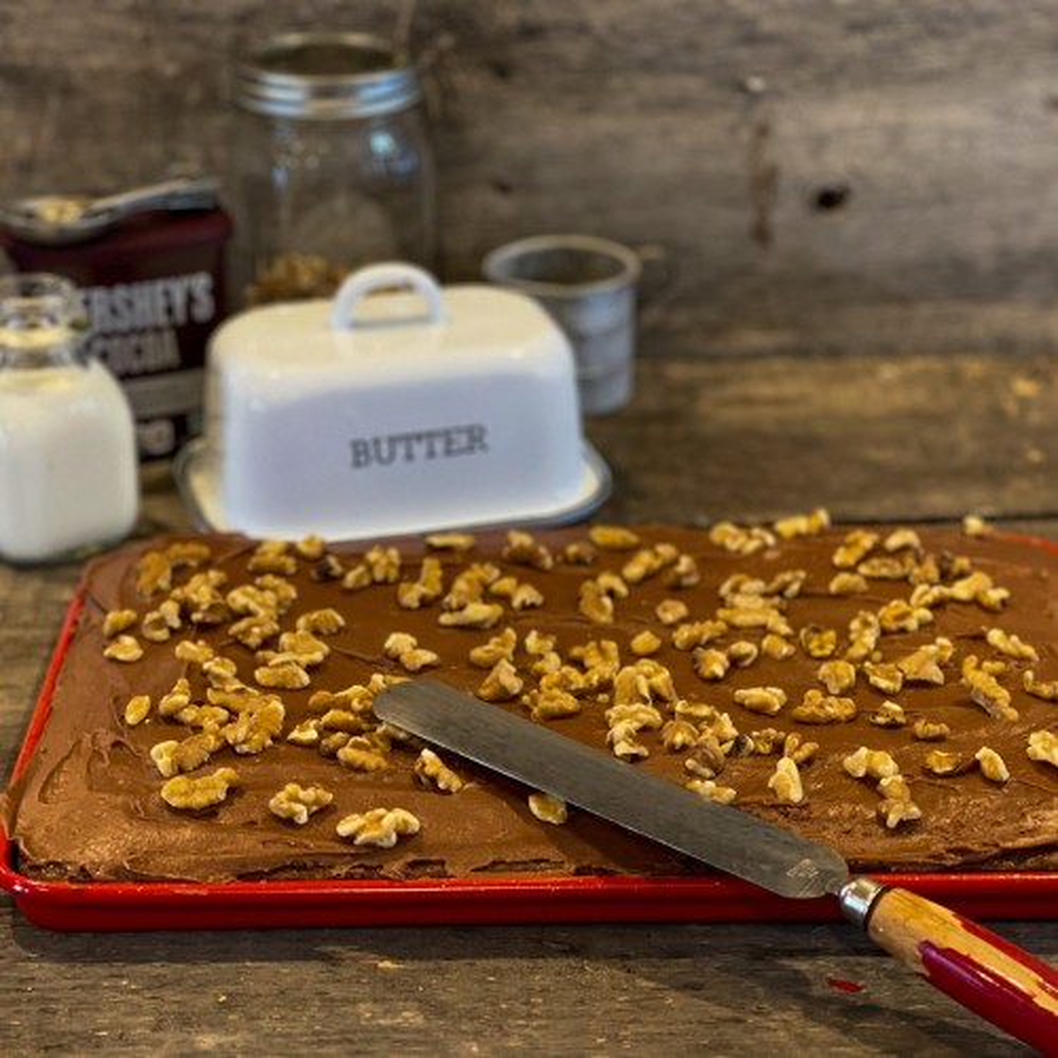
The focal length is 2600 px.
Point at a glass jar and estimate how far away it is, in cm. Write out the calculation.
Pixel: (329, 166)
Edges: (312, 297), (343, 34)
Span in the image = √((343 − 312)² + (297 − 34)²) = 265 px
Real span ≈ 12.8 cm
Distance = focal length × real span / span in the image = 2600 × 12.8 / 265 = 125.6 cm
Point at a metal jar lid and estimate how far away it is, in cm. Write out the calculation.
Pixel: (326, 77)
Edges: (238, 77), (417, 77)
Span in the image = 417 − 238 = 179 px
Real span ≈ 8.5 cm
Distance = focal length × real span / span in the image = 2600 × 8.5 / 179 = 123.5 cm
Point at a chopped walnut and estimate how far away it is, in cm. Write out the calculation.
Pixel: (379, 826)
Edges: (337, 830), (417, 824)
Span in the image = √((417 − 337)² + (830 − 824)²) = 80 px
Real span ≈ 2.9 cm
Distance = focal length × real span / span in the image = 2600 × 2.9 / 80 = 94.2 cm
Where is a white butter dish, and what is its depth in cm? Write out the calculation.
Pixel: (392, 413)
Edges: (206, 426), (578, 409)
Span in the image = √((578 − 206)² + (426 − 409)²) = 372 px
Real span ≈ 16.6 cm
Distance = focal length × real span / span in the image = 2600 × 16.6 / 372 = 116.0 cm
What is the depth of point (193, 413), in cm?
124.4
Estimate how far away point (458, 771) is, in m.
0.981
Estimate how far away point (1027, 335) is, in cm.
138.3
